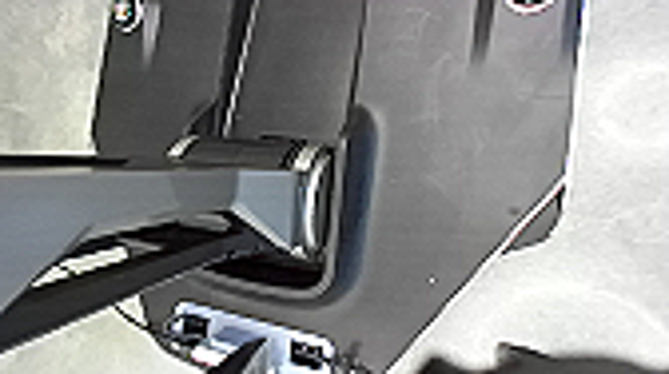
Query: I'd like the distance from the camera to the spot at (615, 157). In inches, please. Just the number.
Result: 22.8
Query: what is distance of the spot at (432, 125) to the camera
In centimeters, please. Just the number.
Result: 38.9
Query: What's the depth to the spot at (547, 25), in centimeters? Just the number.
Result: 36.3
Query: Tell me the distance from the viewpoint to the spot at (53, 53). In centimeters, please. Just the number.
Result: 95.8
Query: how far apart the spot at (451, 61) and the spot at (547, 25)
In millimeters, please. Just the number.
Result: 96
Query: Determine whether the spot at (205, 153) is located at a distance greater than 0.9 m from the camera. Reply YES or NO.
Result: NO
